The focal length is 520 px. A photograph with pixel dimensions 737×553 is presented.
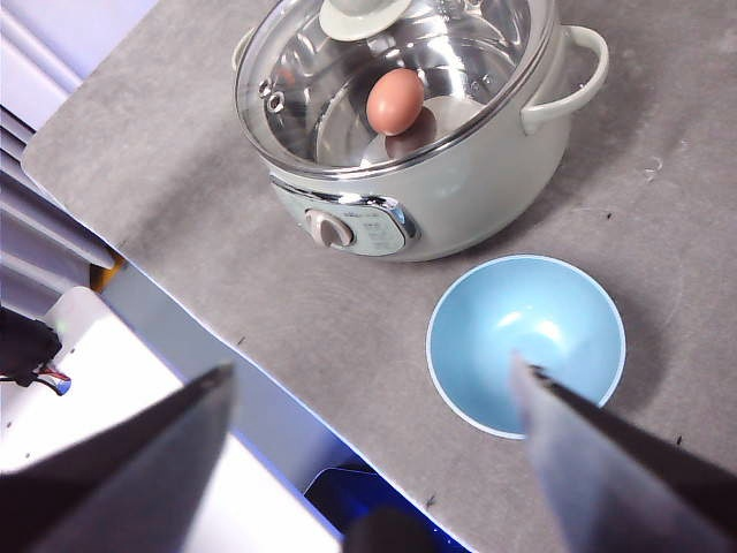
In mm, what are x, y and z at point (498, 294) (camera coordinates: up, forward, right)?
(-14, 372, 86)

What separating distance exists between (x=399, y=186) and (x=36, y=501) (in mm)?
288

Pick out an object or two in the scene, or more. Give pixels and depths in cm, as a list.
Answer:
- egg (395, 101): 41.4 cm

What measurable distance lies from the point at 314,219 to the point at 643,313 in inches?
9.46

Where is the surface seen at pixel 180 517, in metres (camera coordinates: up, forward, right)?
(-0.047, 0.101, -0.038)

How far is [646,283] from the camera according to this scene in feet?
1.21

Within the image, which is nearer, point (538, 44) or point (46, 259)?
point (538, 44)

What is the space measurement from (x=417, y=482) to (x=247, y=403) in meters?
0.97

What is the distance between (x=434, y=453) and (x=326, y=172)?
21.0 cm

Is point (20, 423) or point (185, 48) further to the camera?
point (185, 48)

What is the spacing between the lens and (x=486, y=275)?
0.36 m

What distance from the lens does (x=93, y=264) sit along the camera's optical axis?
5.510 feet

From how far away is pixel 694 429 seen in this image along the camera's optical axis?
1.054 feet

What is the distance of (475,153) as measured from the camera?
32.4 centimetres

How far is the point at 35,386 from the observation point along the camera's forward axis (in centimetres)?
53.6

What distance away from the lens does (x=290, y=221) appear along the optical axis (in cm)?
51.5

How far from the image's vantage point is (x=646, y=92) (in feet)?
1.43

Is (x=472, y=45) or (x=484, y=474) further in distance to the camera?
(x=472, y=45)
